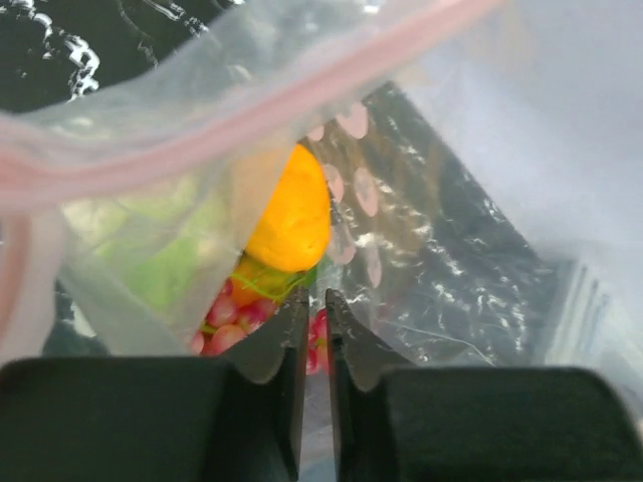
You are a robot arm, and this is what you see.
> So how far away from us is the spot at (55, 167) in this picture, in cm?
24.8 centimetres
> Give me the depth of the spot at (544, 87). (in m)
0.423 metres
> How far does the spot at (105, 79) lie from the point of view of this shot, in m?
0.291 metres
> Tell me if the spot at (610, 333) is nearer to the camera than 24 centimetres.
no
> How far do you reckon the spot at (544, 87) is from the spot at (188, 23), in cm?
36.9 centimetres
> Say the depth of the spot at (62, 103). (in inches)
10.8 inches
